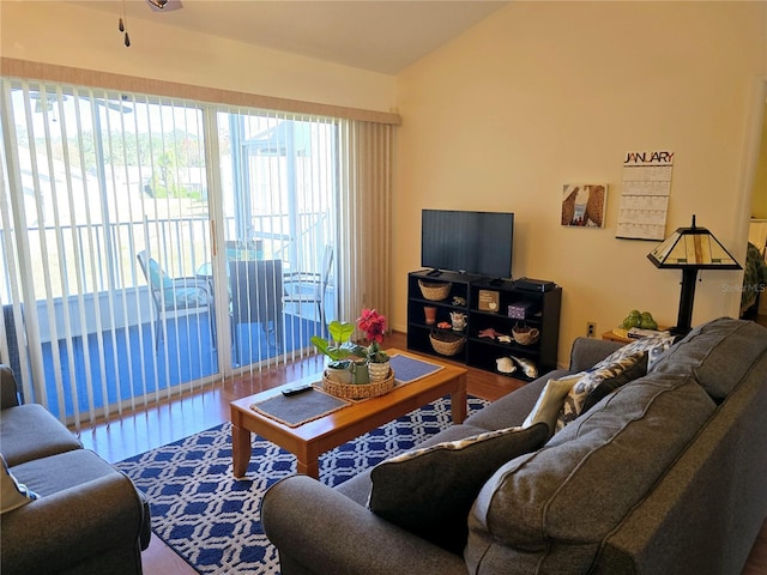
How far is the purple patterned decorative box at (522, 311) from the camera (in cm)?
406.2
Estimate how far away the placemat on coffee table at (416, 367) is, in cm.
306.3
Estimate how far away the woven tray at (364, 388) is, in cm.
262.3
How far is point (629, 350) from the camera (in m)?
2.23
